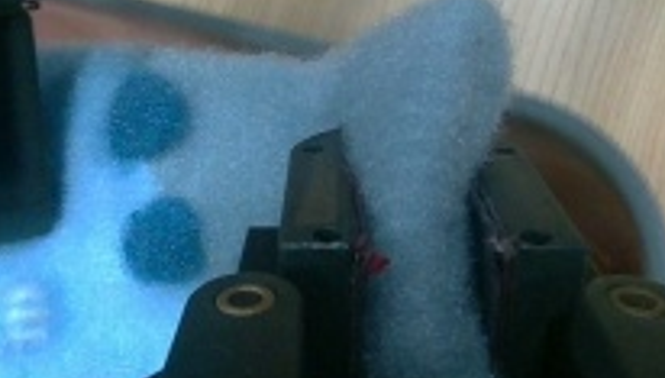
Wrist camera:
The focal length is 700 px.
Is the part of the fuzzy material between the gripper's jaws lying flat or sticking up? Sticking up
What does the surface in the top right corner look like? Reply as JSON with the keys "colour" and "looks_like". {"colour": "light tan", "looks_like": "wood grain"}
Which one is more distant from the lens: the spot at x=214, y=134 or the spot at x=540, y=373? The spot at x=214, y=134 is farther.
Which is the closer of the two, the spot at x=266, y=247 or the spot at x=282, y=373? That's the spot at x=282, y=373.
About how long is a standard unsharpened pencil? About 19 cm (7.5 inches)
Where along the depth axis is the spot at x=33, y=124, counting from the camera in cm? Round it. It's roughly 10 centimeters from the lens.
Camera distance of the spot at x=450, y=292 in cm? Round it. 8 centimeters.
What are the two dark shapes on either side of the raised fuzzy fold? They are the jaws of a gripper.
